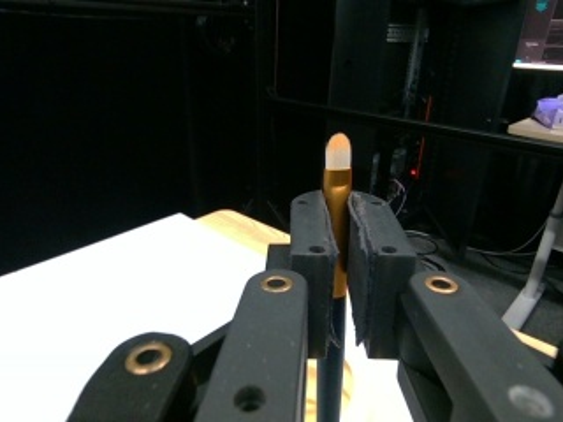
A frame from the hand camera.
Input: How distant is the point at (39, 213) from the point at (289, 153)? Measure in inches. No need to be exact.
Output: Roughly 35 in in a straight line.
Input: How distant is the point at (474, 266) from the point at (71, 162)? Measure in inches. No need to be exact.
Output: Roughly 67 in in a straight line.
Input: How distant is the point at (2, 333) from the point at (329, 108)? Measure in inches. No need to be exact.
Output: Roughly 42 in in a straight line.
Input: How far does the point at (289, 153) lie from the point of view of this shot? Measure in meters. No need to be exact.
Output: Roughly 1.57 m from the viewpoint.
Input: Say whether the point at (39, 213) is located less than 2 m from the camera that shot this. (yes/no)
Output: yes
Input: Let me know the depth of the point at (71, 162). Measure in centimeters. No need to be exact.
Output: Close to 109 cm.
